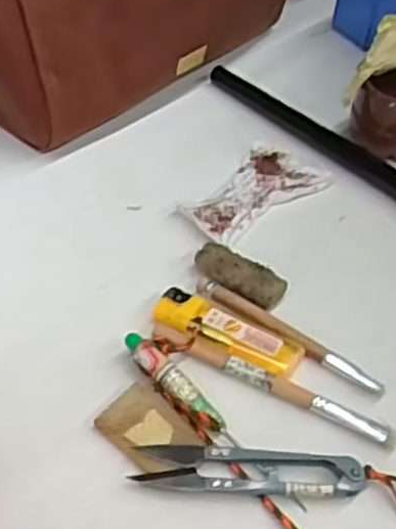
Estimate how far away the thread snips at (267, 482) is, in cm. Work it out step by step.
Opposite edges: (131, 475), (361, 492)
True span parallel to the image plane ≈ 10.4 cm
Span in pixels = sqrt((361 - 131)^2 + (492 - 475)^2) = 231 px
Focal length ≈ 700 px
Depth = focal length * true span / span in pixels = 700 * 10.4 / 231 = 31.5 cm
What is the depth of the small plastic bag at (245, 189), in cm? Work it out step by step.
Opposite edges: (204, 236), (316, 169)
True span parallel to the image plane ≈ 8.0 cm
Span in pixels = sqrt((316 - 204)^2 + (236 - 169)^2) = 131 px
Depth = focal length * true span / span in pixels = 700 * 8.0 / 131 = 42.7 cm
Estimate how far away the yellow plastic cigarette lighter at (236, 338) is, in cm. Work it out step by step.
Opposite edges: (158, 299), (299, 364)
True span parallel to the image plane ≈ 8.0 cm
Span in pixels = sqrt((299 - 158)^2 + (364 - 299)^2) = 155 px
Depth = focal length * true span / span in pixels = 700 * 8.0 / 155 = 36.1 cm
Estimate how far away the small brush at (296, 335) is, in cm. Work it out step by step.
Opposite edges: (199, 282), (383, 392)
True span parallel to the image plane ≈ 11.2 cm
Span in pixels = sqrt((383 - 199)^2 + (392 - 282)^2) = 214 px
Depth = focal length * true span / span in pixels = 700 * 11.2 / 214 = 36.6 cm
